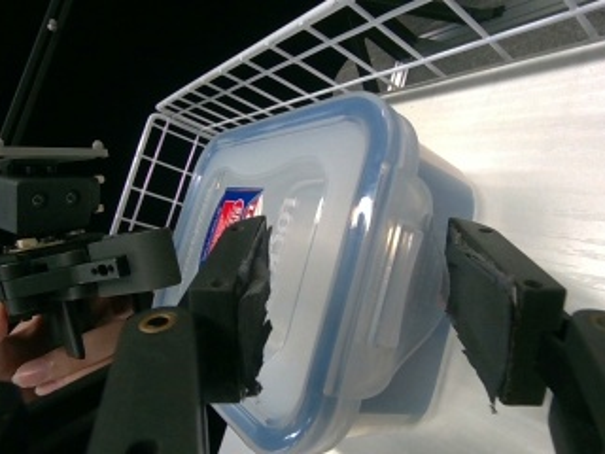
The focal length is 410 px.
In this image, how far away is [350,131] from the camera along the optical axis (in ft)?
0.311

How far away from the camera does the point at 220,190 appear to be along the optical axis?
0.548ft

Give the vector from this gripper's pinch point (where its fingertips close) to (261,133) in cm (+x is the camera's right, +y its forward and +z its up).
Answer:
(-2.9, 3.5, 4.0)

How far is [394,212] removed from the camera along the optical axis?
0.086m

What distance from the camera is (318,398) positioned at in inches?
3.25

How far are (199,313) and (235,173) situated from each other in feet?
0.322

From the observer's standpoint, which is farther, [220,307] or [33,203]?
[33,203]

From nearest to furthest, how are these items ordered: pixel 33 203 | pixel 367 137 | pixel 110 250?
1. pixel 367 137
2. pixel 110 250
3. pixel 33 203

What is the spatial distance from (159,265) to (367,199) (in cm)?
10.4

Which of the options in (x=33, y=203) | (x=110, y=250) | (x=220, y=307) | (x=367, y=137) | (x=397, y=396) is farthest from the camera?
(x=33, y=203)

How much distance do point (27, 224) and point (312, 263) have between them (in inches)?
7.49

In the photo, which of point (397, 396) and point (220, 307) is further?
point (397, 396)

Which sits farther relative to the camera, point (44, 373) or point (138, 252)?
point (44, 373)

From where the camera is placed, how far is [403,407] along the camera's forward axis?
0.418ft

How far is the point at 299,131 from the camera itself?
118 mm

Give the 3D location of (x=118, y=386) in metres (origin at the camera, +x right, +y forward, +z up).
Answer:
(-0.023, 0.051, -0.020)

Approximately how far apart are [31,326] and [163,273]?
11.0cm

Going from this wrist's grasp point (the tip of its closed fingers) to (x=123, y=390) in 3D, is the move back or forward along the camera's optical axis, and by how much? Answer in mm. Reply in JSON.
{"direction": "back", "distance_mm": 61}

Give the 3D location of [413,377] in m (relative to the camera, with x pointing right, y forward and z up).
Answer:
(0.035, 0.128, -0.047)

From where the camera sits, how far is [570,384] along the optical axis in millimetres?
60

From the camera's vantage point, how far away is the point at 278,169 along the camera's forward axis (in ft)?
0.407

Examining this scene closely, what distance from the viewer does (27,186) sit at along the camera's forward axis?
21.2 centimetres

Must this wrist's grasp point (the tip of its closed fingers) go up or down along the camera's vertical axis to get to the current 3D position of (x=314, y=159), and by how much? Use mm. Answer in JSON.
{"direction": "up", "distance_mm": 23}

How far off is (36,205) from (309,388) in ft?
0.650

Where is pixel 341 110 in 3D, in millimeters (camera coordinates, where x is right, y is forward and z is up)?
(10, 99, 28)

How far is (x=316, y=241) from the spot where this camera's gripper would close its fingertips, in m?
0.021
